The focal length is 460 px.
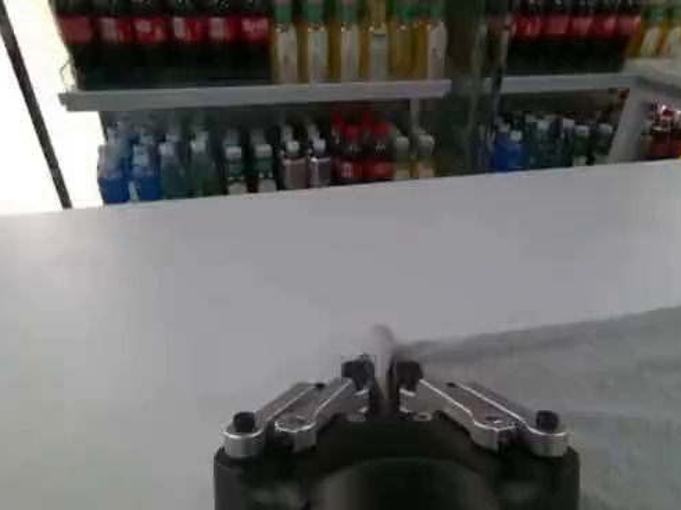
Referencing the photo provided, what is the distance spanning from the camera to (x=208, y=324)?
24.0 cm

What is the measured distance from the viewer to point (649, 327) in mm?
237

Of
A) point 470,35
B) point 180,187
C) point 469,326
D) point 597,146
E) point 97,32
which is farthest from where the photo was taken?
point 597,146

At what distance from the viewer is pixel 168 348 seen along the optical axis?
226mm

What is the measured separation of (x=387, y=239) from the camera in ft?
1.018

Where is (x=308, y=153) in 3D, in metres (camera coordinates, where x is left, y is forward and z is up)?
(0.079, 1.155, 0.255)

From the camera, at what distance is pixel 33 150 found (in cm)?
165.4

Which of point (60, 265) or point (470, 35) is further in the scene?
point (470, 35)

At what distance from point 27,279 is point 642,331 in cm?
34.7

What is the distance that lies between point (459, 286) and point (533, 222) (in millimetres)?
104

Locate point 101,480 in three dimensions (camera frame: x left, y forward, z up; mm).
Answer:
(89, 170, -84)

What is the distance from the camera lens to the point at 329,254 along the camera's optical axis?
11.62 inches

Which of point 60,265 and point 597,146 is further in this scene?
point 597,146

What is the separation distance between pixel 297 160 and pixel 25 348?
0.970 metres

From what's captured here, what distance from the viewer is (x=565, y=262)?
289 millimetres

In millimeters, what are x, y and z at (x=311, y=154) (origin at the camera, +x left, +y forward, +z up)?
(73, 1163, 253)

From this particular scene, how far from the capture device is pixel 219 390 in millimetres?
205

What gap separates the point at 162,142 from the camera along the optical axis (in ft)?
3.636

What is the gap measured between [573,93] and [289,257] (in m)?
1.296

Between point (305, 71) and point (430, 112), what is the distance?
371 mm

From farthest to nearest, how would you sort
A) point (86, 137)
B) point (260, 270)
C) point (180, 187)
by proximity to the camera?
point (86, 137) → point (180, 187) → point (260, 270)

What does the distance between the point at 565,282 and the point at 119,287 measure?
0.263 m

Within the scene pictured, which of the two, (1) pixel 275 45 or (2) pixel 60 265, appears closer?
(2) pixel 60 265
